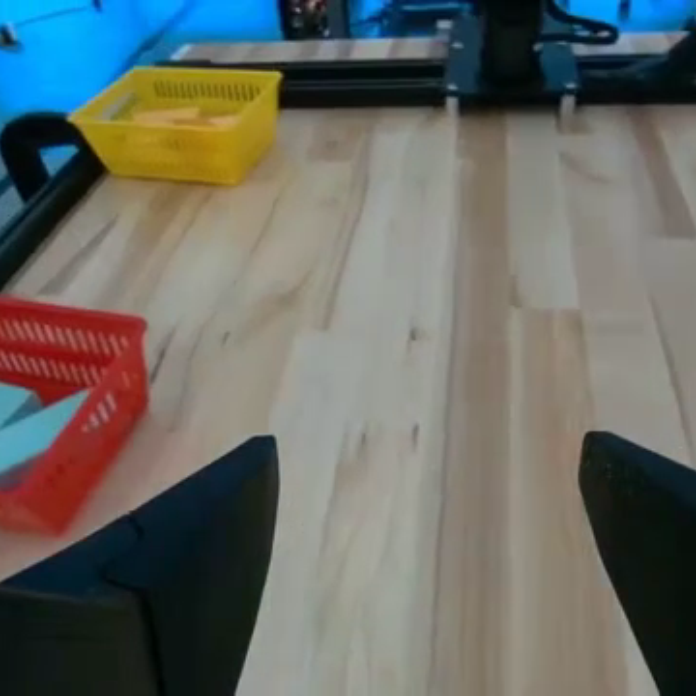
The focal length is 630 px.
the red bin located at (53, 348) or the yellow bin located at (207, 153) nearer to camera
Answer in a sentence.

Of the yellow bin located at (207, 153) and the red bin located at (53, 348), the one nearer the lens is the red bin.

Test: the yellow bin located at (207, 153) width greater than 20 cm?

No.

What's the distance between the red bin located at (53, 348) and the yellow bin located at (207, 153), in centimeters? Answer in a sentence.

From the red bin located at (53, 348) to the yellow bin located at (207, 153) it is 23.0 cm.

